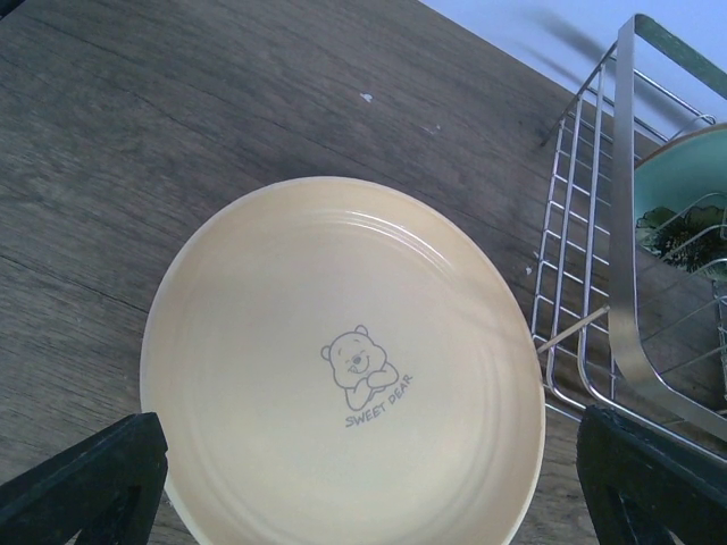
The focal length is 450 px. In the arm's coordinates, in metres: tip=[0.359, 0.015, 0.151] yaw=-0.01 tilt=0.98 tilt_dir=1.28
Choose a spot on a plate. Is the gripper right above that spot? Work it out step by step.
Plate: pixel (342, 386)
Going straight down, the gripper lands at: (268, 475)
Offset right in the image: about 0.033 m
Offset up in the image: about 0.041 m
Image right, in the arm's axes = (cos(yaw), sin(yaw)) = (cos(-0.01), sin(-0.01)) = (1.000, -0.010)
Image up, in the arm's axes = (-sin(yaw), cos(yaw)) = (0.010, 1.000)
Move = offset right * image right + offset up * image up = 0.033 * (1.000, -0.010) + 0.041 * (0.010, 1.000) = (0.033, 0.041) m
Target = tip + move = (0.359, 0.015) + (0.033, 0.041) = (0.392, 0.056) m
Length of the move = sqrt(0.033^2 + 0.041^2) = 0.053 m
Lined up (within 0.02 m)? 0.053 >= 0.02, so no
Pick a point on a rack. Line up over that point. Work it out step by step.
Rack: pixel (615, 307)
Going straight down, the gripper lands at: (268, 475)
Offset right in the image: about 0.128 m
Offset up in the image: about 0.064 m
Image right, in the arm's axes = (cos(yaw), sin(yaw)) = (cos(-0.01), sin(-0.01)) = (1.000, -0.010)
Image up, in the arm's axes = (-sin(yaw), cos(yaw)) = (0.010, 1.000)
Move = offset right * image right + offset up * image up = 0.128 * (1.000, -0.010) + 0.064 * (0.010, 1.000) = (0.129, 0.063) m
Target = tip + move = (0.359, 0.015) + (0.129, 0.063) = (0.488, 0.078) m
Length of the move = sqrt(0.129^2 + 0.063^2) = 0.144 m
Already lined up (within 0.02 m)? 0.144 >= 0.02, so no
